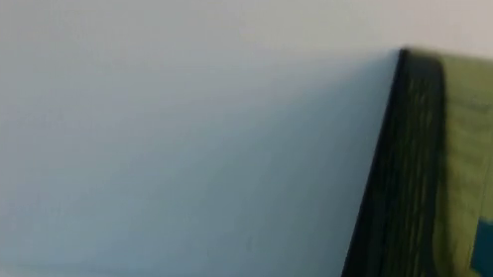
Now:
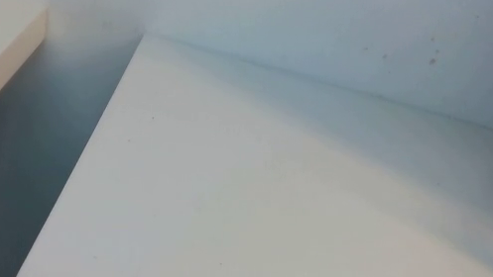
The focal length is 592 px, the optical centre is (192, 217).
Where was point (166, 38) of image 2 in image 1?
[4, 262]
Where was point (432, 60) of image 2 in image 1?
[249, 244]
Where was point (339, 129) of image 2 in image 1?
out of view
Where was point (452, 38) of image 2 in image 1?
[260, 224]
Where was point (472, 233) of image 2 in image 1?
out of view
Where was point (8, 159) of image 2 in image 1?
out of view
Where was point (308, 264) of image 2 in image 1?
out of view
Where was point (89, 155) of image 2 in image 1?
out of view
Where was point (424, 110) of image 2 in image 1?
out of view
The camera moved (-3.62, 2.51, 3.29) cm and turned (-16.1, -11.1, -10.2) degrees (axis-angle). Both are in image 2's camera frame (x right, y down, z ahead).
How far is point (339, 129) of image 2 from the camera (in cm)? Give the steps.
Match in image 1: out of view, so can't triangulate
Estimated depth ~ 52.1 cm
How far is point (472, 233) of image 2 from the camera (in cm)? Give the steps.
Match in image 1: out of view, so can't triangulate
Estimated depth ~ 43.9 cm
